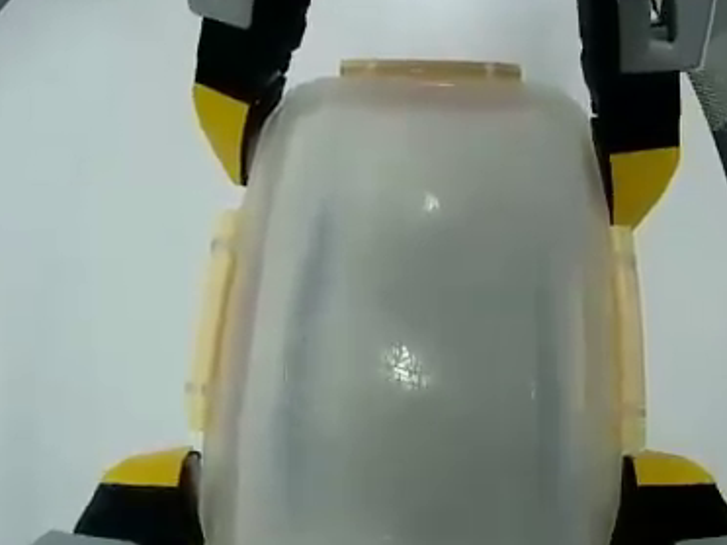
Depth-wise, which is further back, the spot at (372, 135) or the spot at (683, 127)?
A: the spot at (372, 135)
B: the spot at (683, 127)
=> B
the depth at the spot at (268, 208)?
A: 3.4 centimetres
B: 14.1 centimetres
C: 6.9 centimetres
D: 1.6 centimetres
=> B
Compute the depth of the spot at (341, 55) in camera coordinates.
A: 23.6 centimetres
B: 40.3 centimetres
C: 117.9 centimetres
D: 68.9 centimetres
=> A
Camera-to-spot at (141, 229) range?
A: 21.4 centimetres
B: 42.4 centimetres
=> A
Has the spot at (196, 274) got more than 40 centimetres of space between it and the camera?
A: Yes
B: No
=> B
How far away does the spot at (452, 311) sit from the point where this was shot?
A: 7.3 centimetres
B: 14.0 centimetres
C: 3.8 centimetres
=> B
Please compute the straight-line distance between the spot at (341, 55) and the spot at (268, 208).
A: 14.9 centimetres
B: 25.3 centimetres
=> A
